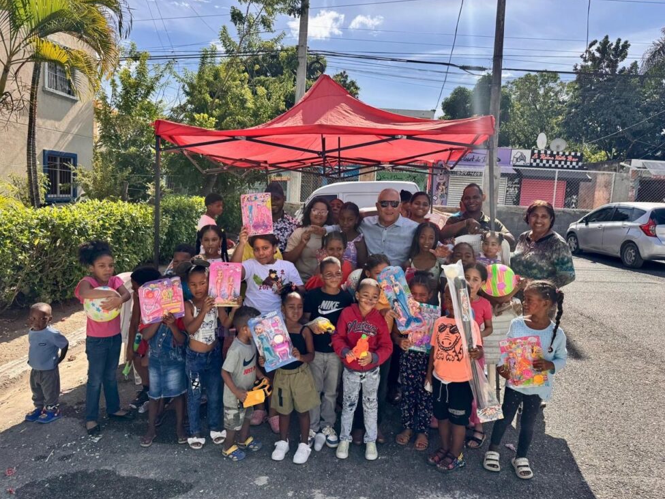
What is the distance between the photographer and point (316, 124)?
4.08 metres

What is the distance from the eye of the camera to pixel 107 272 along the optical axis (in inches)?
136

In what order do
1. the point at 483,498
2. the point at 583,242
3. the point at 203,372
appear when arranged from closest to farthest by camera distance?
1. the point at 483,498
2. the point at 203,372
3. the point at 583,242

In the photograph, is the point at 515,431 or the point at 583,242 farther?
the point at 583,242

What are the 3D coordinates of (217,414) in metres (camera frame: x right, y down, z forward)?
(-0.87, 1.25, 3.43)

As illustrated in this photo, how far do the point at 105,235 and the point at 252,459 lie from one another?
447cm

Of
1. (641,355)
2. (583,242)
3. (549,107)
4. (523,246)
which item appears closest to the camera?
(523,246)

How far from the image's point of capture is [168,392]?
10.9ft

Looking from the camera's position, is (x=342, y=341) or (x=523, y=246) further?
(x=523, y=246)

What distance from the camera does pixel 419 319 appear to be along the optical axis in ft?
10.8

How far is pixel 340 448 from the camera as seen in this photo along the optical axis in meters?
3.23

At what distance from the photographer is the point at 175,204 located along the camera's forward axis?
990 cm

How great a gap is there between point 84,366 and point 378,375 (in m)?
3.27

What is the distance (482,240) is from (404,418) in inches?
67.1

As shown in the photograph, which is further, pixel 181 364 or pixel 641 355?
pixel 641 355

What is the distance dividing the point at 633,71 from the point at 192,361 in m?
33.9

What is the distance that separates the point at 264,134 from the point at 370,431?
2696 mm

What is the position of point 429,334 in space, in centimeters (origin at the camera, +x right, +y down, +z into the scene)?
(71, 62, 333)

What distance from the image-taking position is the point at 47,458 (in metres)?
3.11

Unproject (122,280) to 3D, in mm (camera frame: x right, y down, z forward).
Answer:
(-1715, 250, 3679)

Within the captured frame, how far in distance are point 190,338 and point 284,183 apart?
1381 cm

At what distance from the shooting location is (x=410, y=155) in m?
6.81

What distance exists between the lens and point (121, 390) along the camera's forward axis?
166 inches
